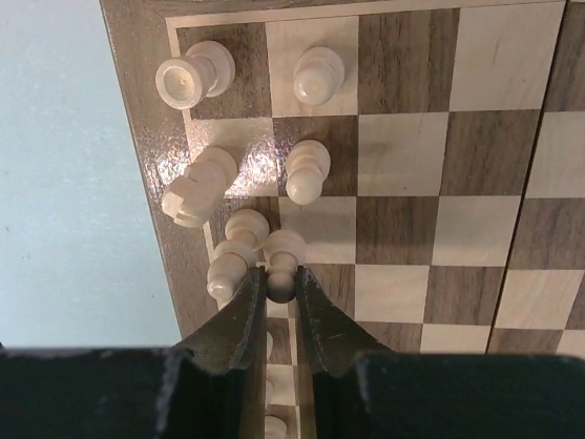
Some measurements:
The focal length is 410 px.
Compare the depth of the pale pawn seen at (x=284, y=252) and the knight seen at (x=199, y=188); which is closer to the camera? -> The knight
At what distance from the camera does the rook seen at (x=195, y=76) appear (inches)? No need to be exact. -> 4 inches
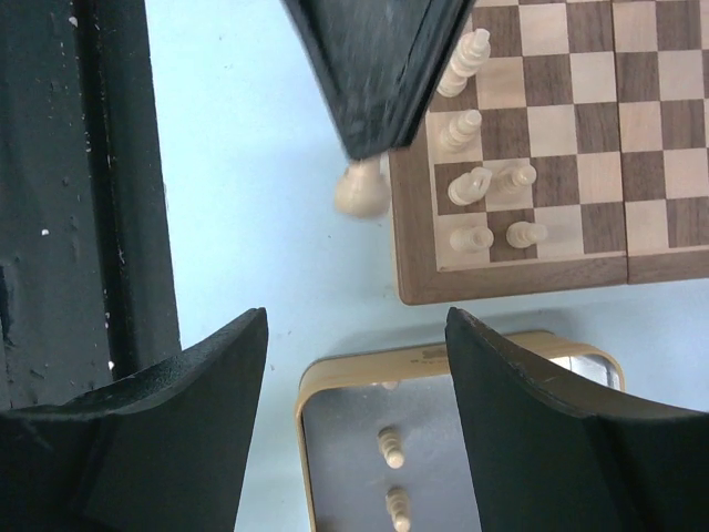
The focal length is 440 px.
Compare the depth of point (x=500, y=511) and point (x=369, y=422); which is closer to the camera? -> Point (x=500, y=511)
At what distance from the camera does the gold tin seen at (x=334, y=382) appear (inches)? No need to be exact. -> 9 inches
